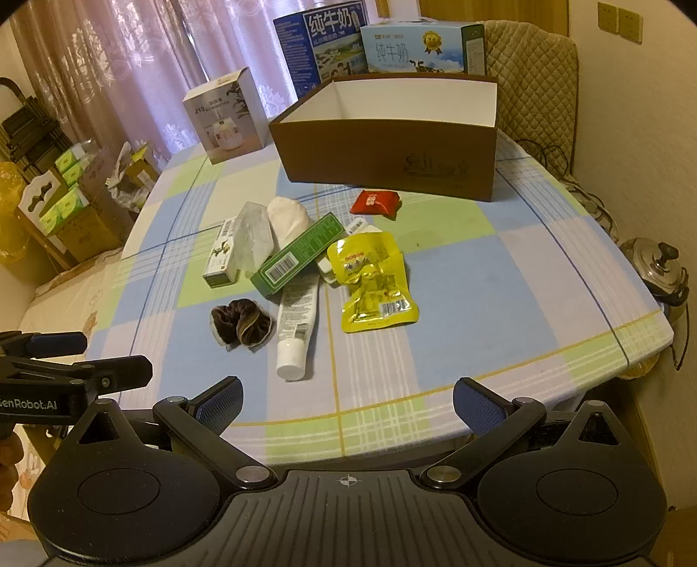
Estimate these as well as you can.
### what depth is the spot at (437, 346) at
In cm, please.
30.3 cm

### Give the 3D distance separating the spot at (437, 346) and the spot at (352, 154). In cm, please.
30.2 cm

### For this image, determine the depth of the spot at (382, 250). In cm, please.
35.2 cm

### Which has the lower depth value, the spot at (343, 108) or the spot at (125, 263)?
The spot at (125, 263)

